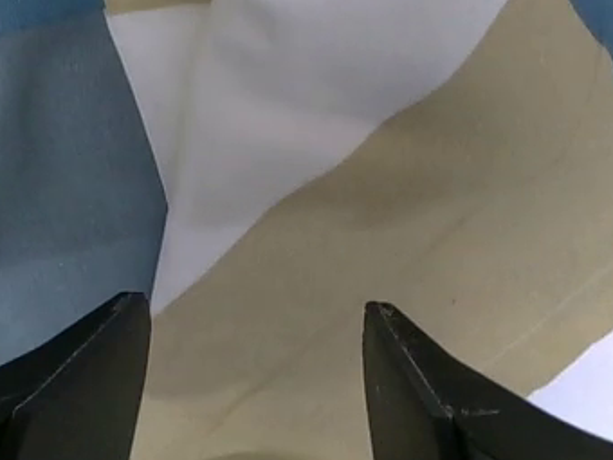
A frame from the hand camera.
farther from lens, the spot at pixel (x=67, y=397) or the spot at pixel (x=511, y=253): the spot at pixel (x=511, y=253)
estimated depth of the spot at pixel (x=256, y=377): 19.8 cm
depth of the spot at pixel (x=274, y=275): 18.6 cm
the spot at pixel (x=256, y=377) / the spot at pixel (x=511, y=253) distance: 7.9 cm
